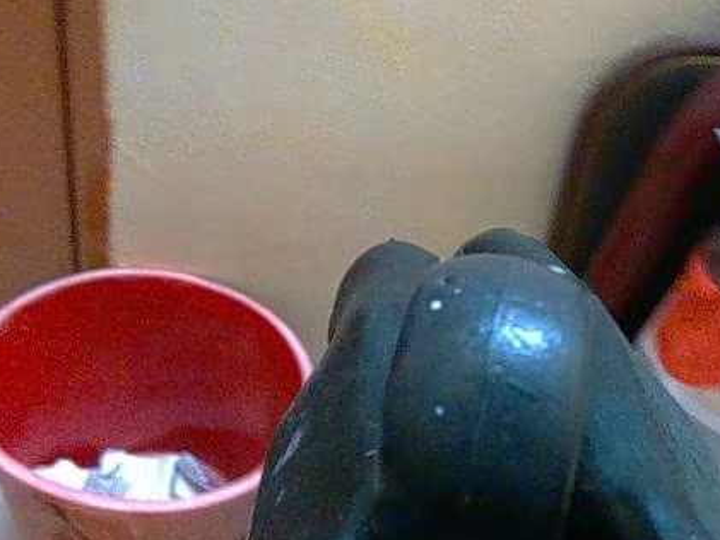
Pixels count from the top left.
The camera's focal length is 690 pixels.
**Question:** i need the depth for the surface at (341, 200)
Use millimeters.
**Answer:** 657

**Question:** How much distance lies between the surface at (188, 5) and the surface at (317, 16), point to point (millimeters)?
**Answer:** 102

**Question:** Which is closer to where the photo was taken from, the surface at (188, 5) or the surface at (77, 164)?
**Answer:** surface at (188, 5)

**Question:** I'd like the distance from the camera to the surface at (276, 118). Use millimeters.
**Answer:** 608

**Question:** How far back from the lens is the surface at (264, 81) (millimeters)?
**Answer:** 586

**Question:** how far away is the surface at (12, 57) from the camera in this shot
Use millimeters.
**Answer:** 577

